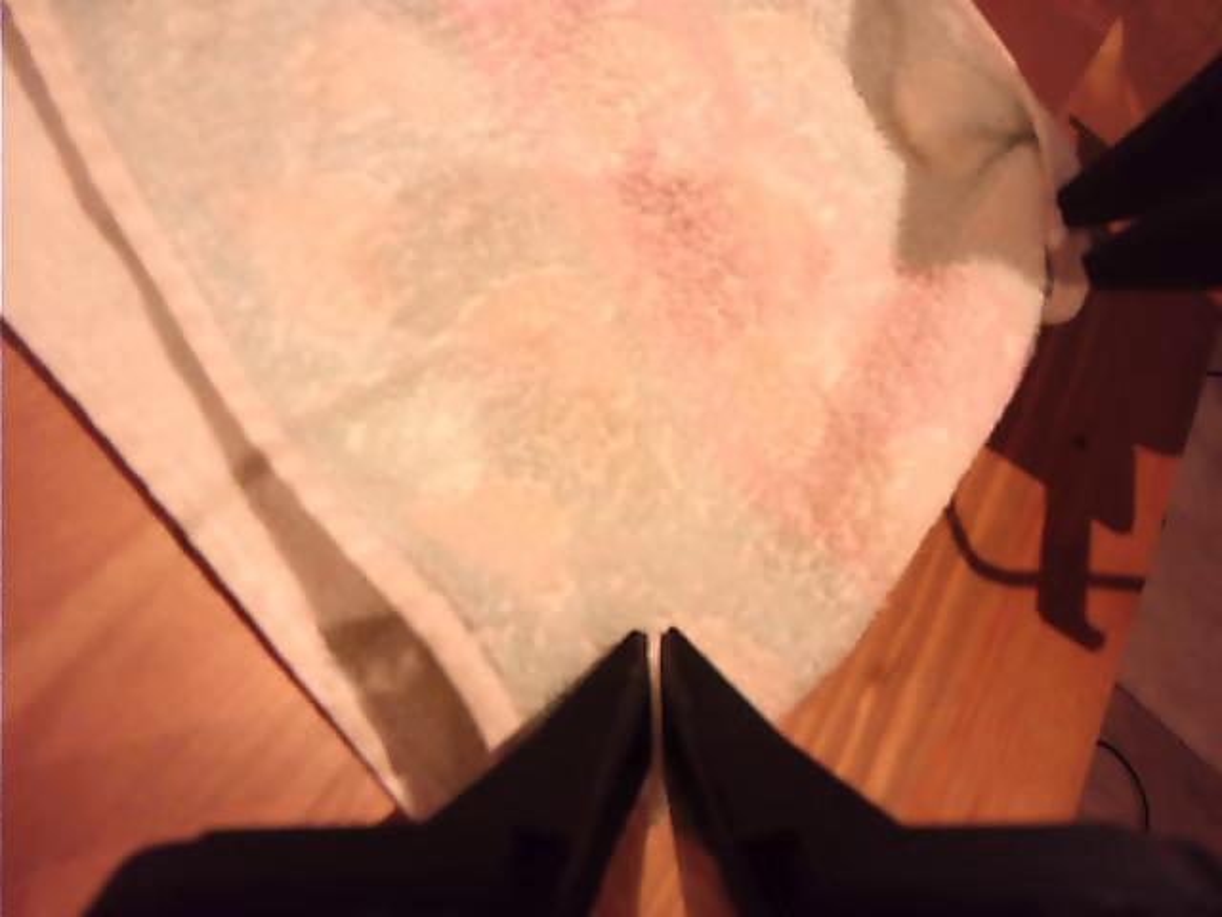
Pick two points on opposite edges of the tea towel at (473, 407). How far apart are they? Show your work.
Actual size ≈ 16.8 cm
Edges: (83, 407), (1003, 407)
Size in the image = 1003 − 83 = 920 px
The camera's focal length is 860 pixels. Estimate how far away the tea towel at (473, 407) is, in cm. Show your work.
Depth = focal length × actual size / size in the image = 860 × 16.8 / 920 = 15.7 cm
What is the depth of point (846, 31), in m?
0.214
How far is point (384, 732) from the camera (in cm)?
13.0
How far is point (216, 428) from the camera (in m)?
0.132
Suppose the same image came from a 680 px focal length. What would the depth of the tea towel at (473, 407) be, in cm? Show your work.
Depth = focal length × actual size / size in the image = 680 × 16.8 / 920 = 12.4 cm
